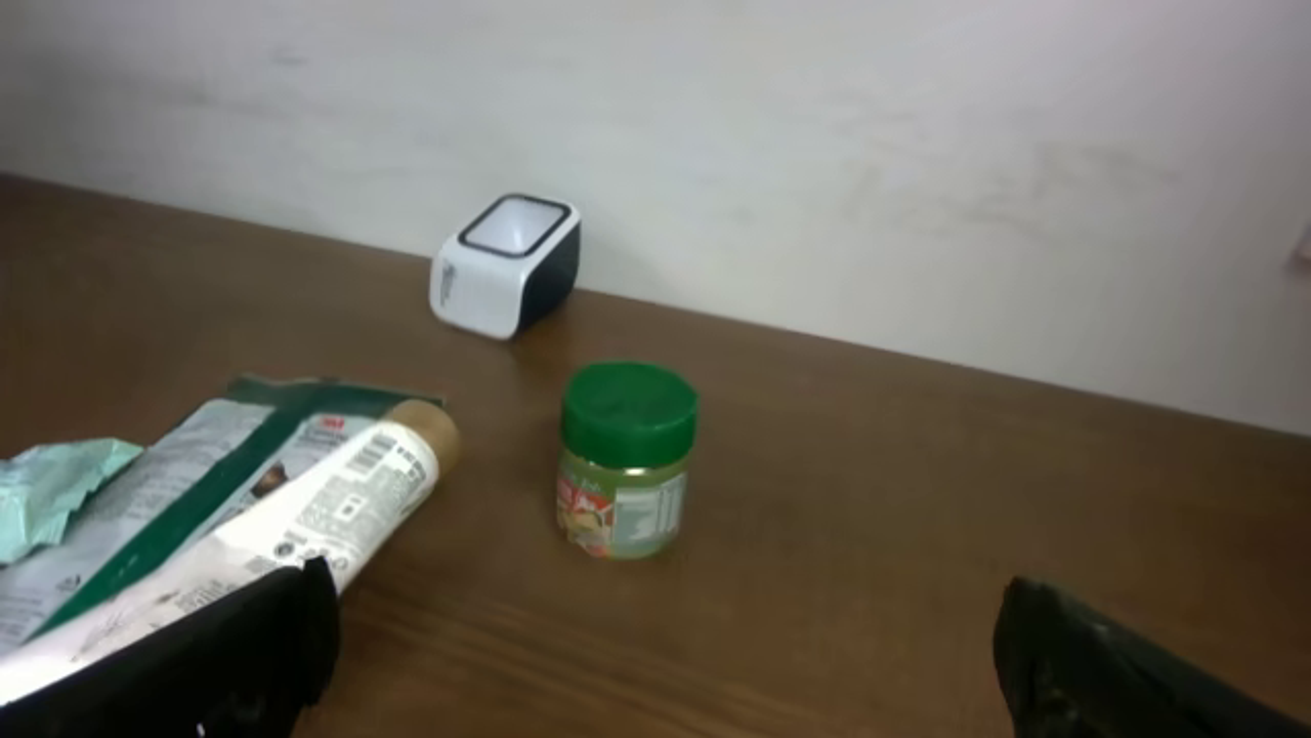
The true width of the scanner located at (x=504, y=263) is 12.0 cm.
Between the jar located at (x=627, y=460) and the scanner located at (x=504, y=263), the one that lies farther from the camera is the scanner.
